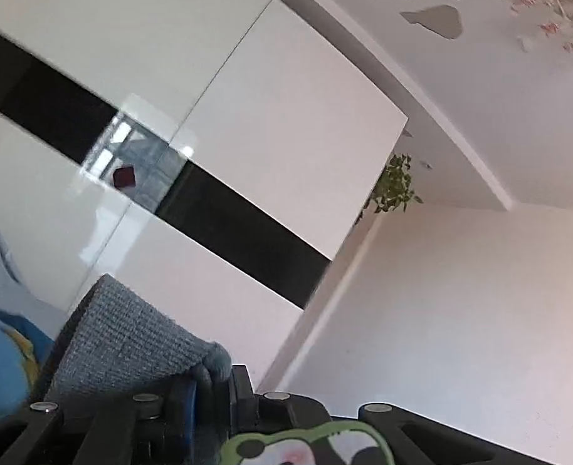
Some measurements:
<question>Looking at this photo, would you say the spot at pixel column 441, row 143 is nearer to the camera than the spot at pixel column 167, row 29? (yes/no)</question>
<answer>No</answer>
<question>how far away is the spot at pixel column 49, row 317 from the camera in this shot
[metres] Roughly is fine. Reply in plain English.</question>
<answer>Depth: 1.5 m.</answer>
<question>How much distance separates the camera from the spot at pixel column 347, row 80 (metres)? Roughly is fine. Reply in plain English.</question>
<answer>Approximately 2.4 m.</answer>
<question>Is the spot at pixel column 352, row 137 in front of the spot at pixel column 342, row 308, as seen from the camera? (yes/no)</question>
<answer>Yes</answer>
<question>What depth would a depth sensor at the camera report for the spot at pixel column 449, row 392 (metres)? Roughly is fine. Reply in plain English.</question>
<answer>Maybe 2.7 m.</answer>
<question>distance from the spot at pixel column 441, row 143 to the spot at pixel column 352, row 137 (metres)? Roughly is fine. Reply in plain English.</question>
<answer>~0.8 m</answer>
